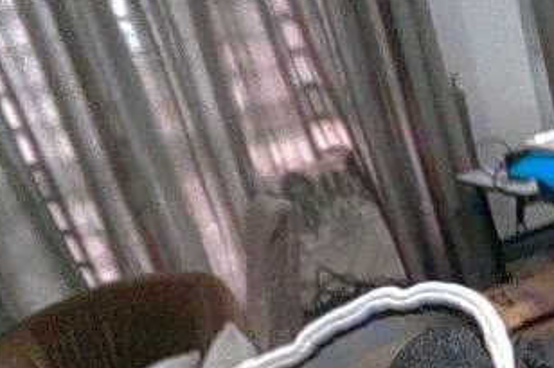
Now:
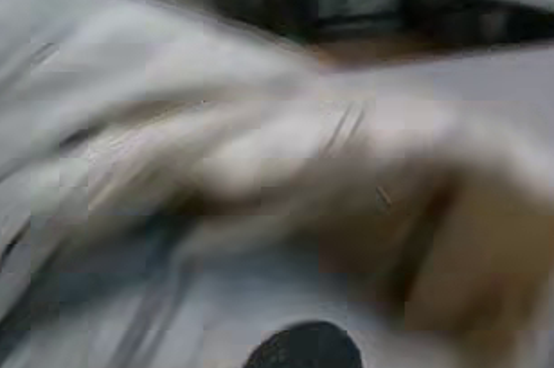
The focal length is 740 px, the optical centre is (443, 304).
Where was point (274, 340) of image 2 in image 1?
on the gripper
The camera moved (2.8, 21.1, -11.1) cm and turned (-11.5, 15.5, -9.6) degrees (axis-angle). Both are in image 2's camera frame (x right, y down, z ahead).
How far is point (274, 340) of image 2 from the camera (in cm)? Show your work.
In image 1: it moves with the camera, so can't triangulate
Estimated depth ≈ 8.8 cm
